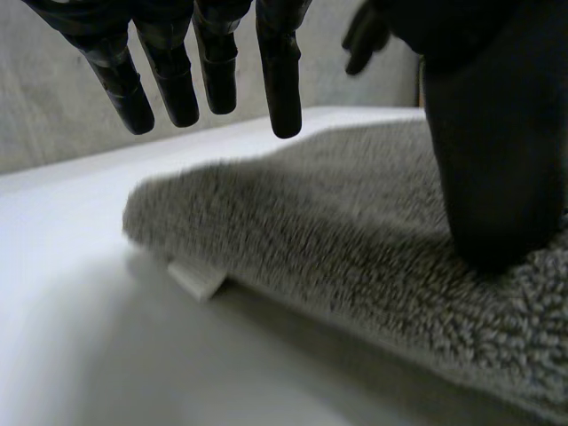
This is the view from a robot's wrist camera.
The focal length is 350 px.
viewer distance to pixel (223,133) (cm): 71.1
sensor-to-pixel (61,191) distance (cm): 44.8
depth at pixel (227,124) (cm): 77.3
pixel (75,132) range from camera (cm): 57.6
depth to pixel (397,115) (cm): 72.5
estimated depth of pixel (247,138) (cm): 67.0
